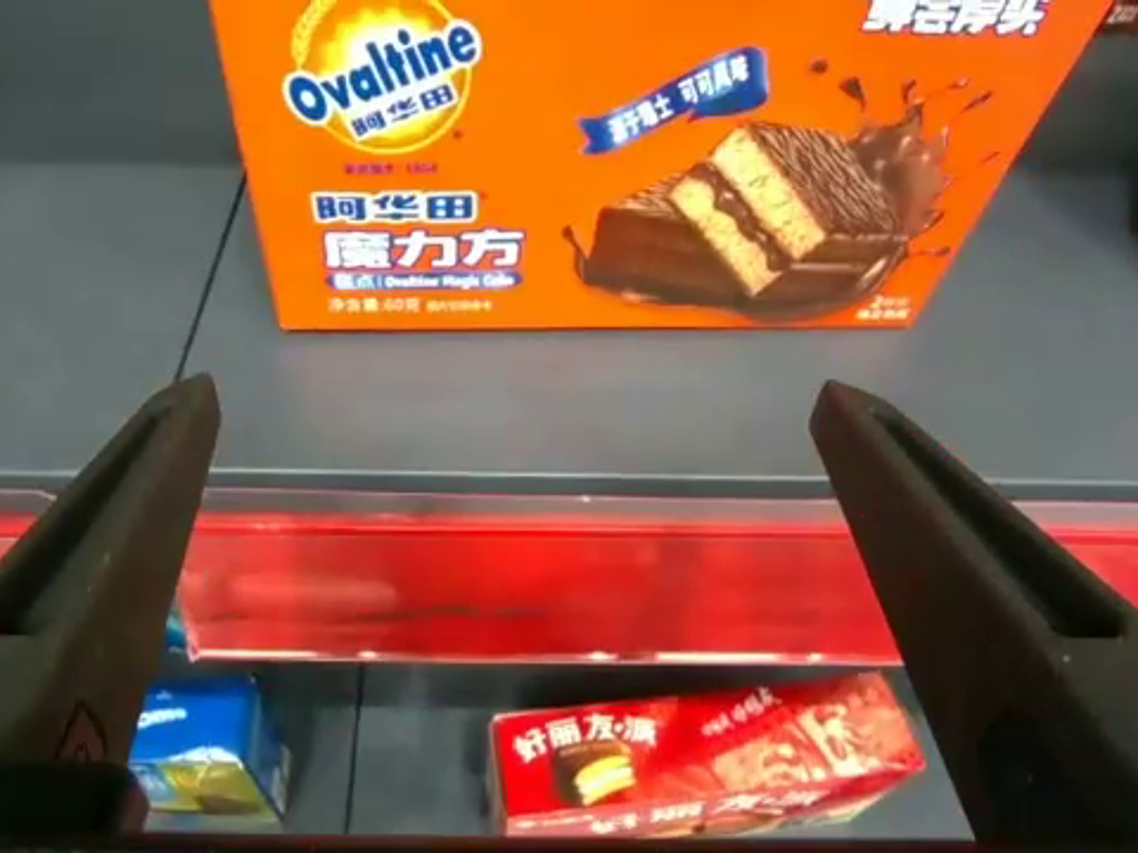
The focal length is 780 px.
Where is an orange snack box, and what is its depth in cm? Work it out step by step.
Location: (636, 157)
Opposite edges: (245, 165), (1008, 165)
Apparent span = 1008 - 245 = 763 px
True span ≈ 18.1 cm
Distance from the camera = focal length · true span / apparent span = 780 · 18.1 / 763 = 18.5 cm
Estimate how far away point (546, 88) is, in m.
0.17
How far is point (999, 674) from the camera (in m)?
0.08
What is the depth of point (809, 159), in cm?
18.3
